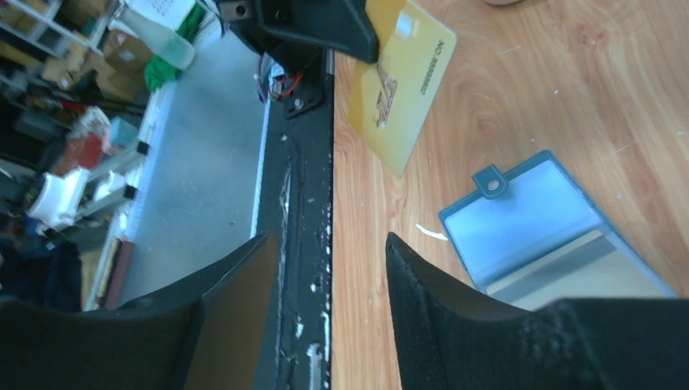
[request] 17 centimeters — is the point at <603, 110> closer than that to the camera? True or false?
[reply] false
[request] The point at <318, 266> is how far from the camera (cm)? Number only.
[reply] 37.8
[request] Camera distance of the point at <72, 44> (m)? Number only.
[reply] 3.490
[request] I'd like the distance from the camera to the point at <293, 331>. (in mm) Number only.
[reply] 365
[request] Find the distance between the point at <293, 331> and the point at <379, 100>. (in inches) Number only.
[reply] 10.9
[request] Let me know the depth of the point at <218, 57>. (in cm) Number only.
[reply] 74.1
